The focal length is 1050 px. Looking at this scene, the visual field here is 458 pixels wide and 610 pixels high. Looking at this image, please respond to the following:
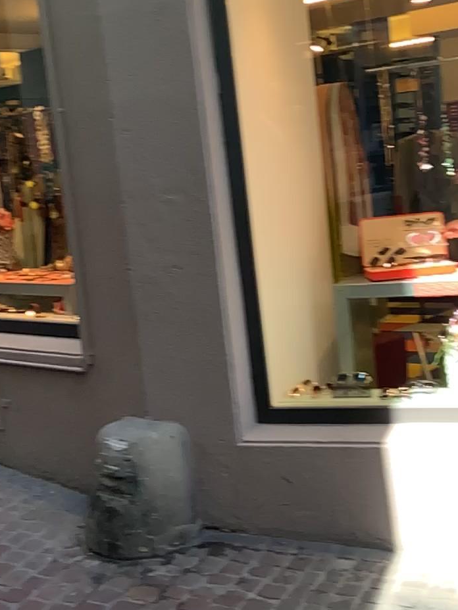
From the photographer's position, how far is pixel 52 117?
14.3ft

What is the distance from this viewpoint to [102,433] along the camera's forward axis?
412 cm

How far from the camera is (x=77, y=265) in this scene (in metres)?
4.38

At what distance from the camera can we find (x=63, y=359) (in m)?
4.56

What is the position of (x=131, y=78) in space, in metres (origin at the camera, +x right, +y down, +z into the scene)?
(-0.37, -0.86, 3.94)

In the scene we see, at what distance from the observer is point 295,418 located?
406 cm

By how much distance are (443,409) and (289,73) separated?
5.27 feet

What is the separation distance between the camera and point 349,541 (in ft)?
13.1

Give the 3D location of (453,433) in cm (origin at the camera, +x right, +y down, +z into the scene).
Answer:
(80, 46, 378)

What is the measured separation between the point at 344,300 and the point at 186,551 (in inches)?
53.2

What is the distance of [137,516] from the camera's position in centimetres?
402

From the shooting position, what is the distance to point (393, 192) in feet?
15.7

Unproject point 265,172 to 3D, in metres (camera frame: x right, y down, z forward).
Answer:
(0.15, -0.55, 4.30)

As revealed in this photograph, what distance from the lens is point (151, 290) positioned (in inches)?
161
